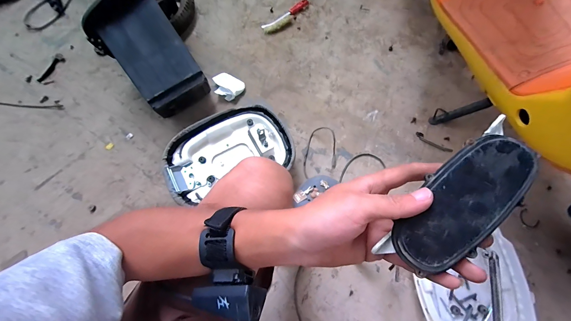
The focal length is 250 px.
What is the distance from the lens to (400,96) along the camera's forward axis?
0.85m

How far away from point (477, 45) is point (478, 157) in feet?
2.12

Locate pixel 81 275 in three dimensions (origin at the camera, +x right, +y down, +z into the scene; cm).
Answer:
(-18.1, 10.3, 21.9)

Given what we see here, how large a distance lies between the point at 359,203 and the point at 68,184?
920 mm

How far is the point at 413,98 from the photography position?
84.4 centimetres

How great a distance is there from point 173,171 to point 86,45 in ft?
1.97

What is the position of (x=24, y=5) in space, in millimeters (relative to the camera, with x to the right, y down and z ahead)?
(-930, -553, 875)

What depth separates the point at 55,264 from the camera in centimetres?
21.8

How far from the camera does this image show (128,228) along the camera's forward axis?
0.837 ft

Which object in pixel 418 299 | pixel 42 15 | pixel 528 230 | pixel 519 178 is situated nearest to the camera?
pixel 519 178

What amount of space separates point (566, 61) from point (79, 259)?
36.30 inches

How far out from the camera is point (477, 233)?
18.0cm

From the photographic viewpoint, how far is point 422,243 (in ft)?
0.62

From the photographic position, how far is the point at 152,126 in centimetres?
81.4

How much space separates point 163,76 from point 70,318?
26.51 inches

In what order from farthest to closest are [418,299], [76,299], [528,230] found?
[528,230] > [418,299] > [76,299]

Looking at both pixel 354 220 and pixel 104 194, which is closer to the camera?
pixel 354 220

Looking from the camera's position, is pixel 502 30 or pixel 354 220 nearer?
pixel 354 220

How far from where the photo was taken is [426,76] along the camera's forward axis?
87.3 centimetres

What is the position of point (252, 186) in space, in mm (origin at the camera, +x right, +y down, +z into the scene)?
(-39, 31, 294)

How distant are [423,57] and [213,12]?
833 millimetres

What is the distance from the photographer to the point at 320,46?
93.1 cm

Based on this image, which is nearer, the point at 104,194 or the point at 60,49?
the point at 104,194
